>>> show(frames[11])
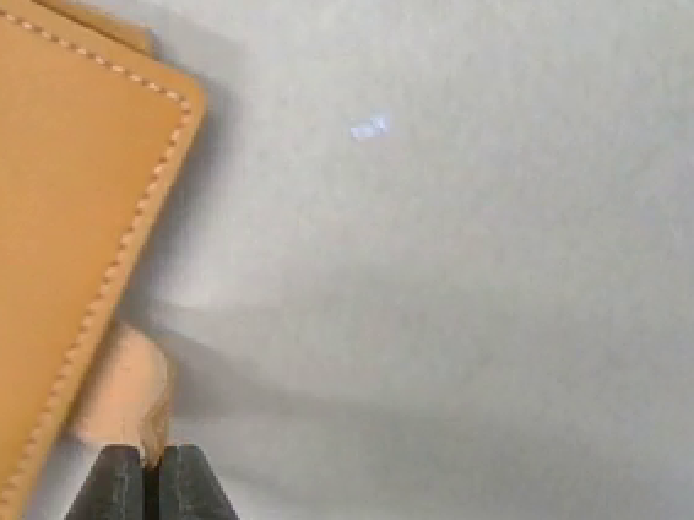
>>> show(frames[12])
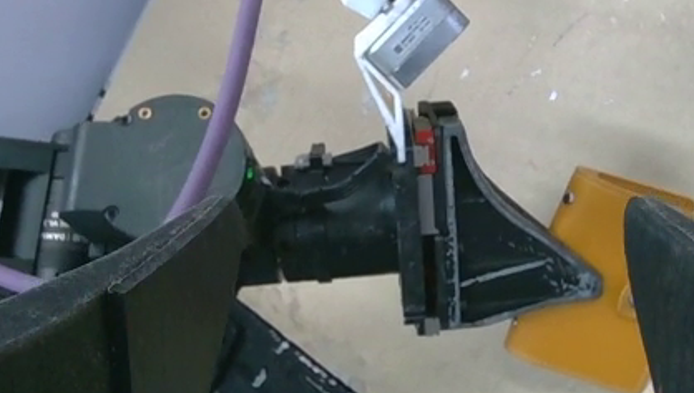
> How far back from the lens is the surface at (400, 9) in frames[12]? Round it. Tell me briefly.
Estimated at 30 centimetres.
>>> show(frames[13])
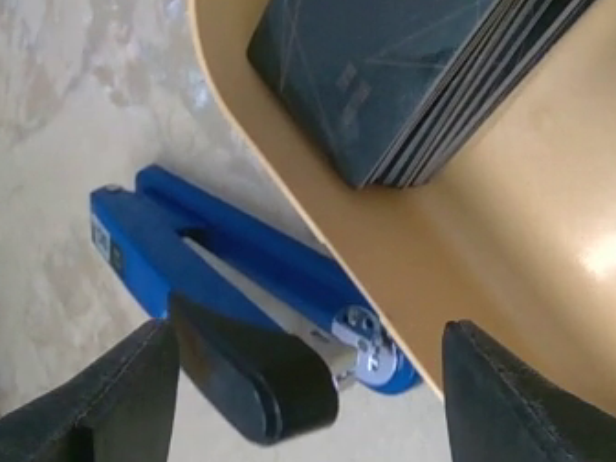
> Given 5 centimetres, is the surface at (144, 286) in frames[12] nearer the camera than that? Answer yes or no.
No
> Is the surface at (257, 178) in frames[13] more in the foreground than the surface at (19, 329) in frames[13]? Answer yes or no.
Yes
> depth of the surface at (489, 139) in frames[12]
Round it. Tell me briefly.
47 centimetres, roughly.
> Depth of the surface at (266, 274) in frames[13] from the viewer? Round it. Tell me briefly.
I'd say 29 centimetres.
